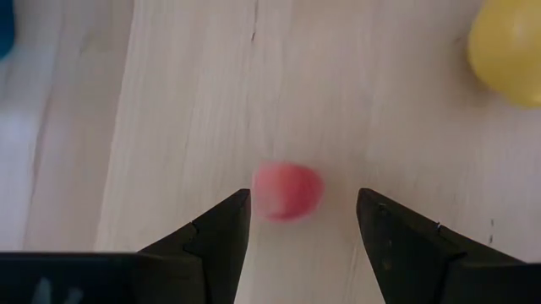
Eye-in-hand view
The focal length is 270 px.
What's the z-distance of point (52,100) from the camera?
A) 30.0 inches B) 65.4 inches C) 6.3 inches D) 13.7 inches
C
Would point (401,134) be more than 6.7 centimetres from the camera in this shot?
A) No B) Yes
B
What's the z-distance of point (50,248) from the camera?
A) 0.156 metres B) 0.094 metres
A
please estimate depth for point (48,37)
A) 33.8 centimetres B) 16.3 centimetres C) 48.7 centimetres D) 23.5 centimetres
B
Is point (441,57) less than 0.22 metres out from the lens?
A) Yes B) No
A
